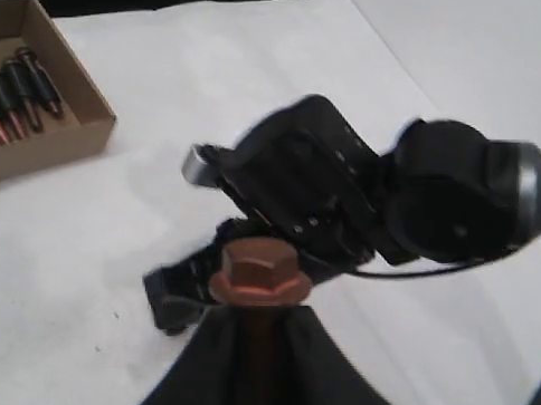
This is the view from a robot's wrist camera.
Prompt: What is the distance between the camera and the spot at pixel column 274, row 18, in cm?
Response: approx. 78.7 cm

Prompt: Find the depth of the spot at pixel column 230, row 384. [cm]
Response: approx. 9.3 cm

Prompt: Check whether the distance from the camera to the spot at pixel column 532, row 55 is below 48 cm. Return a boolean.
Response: false

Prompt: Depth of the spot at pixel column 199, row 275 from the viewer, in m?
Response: approx. 0.378 m

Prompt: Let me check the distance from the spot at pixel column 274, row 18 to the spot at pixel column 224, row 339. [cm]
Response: approx. 74.6 cm

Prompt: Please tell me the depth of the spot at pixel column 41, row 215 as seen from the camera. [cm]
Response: approx. 45.4 cm

